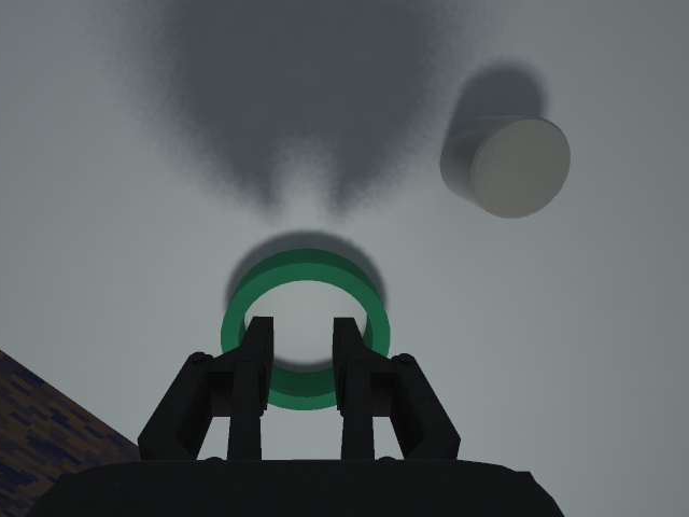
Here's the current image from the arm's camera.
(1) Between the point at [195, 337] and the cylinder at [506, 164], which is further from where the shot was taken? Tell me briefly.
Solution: the point at [195, 337]
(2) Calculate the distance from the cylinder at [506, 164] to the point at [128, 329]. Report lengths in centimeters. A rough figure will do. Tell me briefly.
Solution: Roughly 23 centimeters in a straight line.
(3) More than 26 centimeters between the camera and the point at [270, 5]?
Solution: nope
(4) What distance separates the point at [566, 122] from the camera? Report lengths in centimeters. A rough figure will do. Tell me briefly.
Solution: Somewhere near 22 centimeters.
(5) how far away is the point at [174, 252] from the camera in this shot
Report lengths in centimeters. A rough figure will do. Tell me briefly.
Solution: Approximately 22 centimeters.
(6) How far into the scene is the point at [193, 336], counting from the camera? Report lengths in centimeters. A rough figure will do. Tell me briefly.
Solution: Approximately 24 centimeters.
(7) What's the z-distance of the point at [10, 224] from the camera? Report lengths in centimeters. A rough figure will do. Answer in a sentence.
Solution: The camera is 20 centimeters from the point at [10, 224].
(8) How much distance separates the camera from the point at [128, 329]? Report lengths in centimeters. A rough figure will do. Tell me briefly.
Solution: About 23 centimeters.
